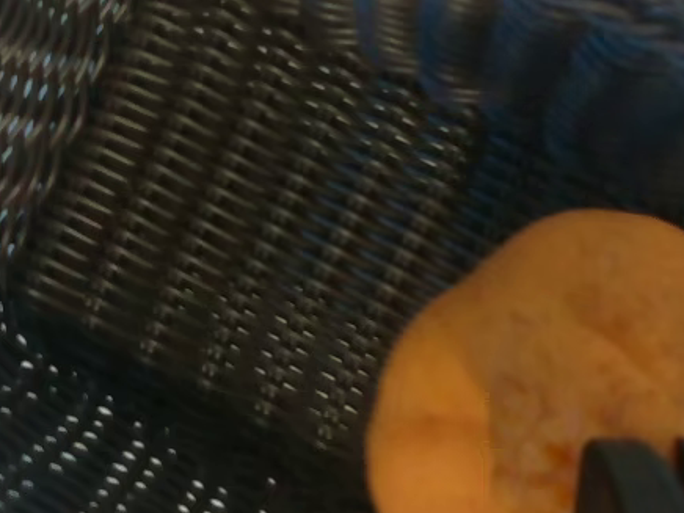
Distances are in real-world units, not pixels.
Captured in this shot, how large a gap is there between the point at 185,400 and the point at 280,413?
3.4cm

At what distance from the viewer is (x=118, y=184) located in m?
0.290

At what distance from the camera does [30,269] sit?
29.1 centimetres

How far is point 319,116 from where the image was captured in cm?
28.2

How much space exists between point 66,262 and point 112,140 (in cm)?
4.8

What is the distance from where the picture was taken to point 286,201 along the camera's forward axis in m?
0.283

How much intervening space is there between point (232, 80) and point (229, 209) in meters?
0.046

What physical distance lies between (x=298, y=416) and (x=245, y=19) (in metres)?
0.141

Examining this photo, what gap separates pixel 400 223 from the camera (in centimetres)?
28.0

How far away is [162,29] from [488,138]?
123 millimetres

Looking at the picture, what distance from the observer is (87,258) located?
0.290m

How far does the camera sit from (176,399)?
286mm

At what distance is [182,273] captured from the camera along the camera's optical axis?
0.939ft

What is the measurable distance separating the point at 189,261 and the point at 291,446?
0.244 feet

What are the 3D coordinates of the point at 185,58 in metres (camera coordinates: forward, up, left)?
(0.288, 0.071, 0.056)

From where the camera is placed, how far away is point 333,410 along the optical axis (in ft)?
0.918

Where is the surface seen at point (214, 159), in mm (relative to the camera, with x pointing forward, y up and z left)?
(285, 35, 46)

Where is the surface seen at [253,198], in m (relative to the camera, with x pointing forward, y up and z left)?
(0.284, 0.021, 0.031)
